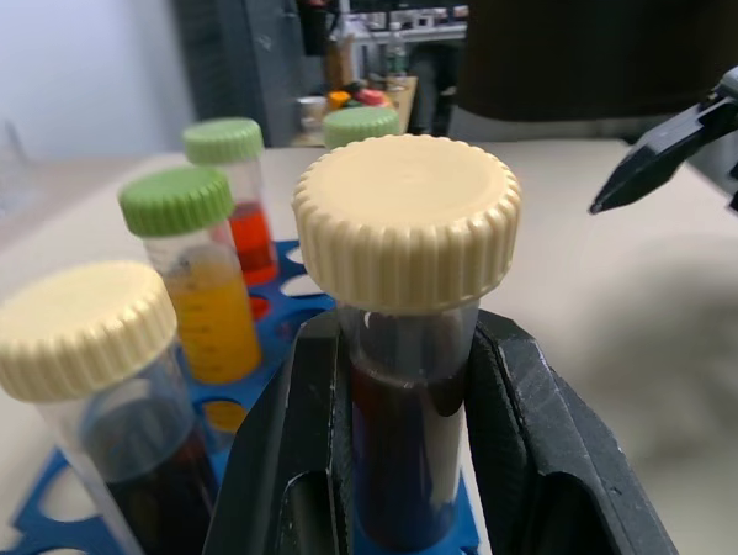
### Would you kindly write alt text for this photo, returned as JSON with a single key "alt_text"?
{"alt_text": "Black gripper fingers around a cream-capped tube of dark liquid, with other capped tubes in a blue rack on a pale table."}

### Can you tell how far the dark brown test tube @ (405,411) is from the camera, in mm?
81 millimeters

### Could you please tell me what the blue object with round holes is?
It is a blue rack for holding tubes.

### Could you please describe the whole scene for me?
A black gripper is positioned around a clear tube with a ribbed cream cap and dark liquid inside. Other tubes with cream or green caps, some holding orange or red liquid, stand nearby in a blue rack on a pale tabletop. The background is blurry and shows what looks like a cluttered work area.

